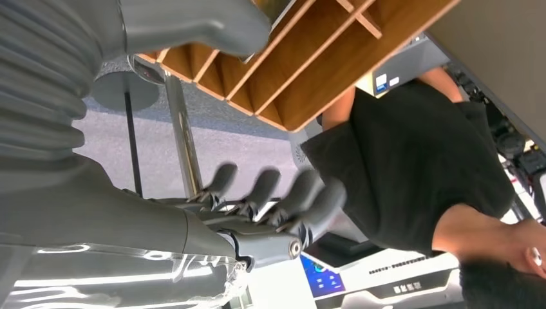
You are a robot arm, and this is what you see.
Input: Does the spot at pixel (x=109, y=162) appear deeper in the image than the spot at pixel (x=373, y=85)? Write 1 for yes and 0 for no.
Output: 1
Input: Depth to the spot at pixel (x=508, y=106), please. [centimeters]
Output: The spot at pixel (x=508, y=106) sits about 14.7 cm away.
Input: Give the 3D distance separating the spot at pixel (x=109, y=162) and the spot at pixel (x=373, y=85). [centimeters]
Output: About 167.6 cm.
